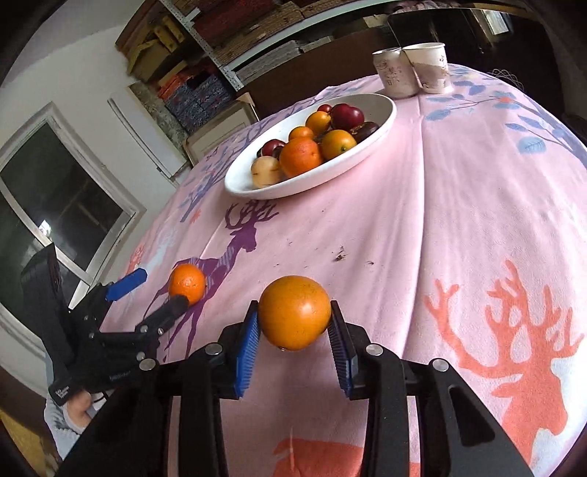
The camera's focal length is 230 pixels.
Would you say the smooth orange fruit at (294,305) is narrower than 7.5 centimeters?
Yes
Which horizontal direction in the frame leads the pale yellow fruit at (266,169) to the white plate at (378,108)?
Right
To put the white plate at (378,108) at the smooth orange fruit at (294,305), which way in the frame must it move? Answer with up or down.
Down
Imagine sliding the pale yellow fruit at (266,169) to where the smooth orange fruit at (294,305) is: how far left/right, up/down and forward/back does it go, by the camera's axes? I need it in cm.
Right by 3.2 centimeters, down by 11.6 centimeters, back by 14.4 centimeters
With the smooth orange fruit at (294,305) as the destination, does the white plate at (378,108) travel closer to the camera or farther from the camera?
Closer
